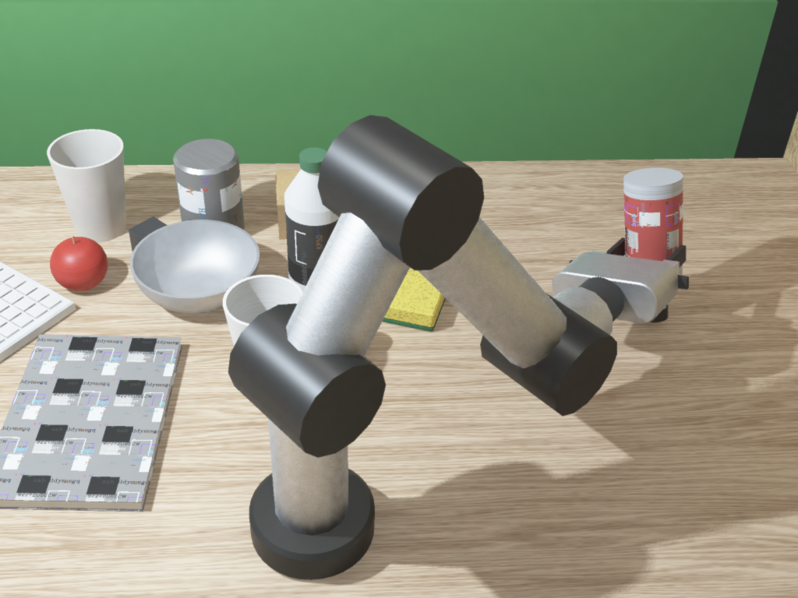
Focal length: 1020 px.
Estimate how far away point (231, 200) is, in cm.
118.1
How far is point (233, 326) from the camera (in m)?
0.98
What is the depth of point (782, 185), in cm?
135.2
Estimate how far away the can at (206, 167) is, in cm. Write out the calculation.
Physical span ≈ 9.4 cm
Edges: (204, 139), (211, 219)
Span in the image = √((211 − 204)² + (219 − 139)²) = 80 px
Distance = focal length × physical span / span in the image = 1020 × 9.4 / 80 = 119.8 cm
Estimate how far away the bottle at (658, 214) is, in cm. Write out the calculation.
Physical span ≈ 5.9 cm
Edges: (624, 214), (682, 214)
Span in the image = 682 − 624 = 58 px
Distance = focal length × physical span / span in the image = 1020 × 5.9 / 58 = 103.8 cm
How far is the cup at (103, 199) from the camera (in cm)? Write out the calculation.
Physical span ≈ 13.1 cm
Edges: (78, 131), (117, 237)
Span in the image = √((117 − 78)² + (237 − 131)²) = 113 px
Distance = focal length × physical span / span in the image = 1020 × 13.1 / 113 = 118.2 cm
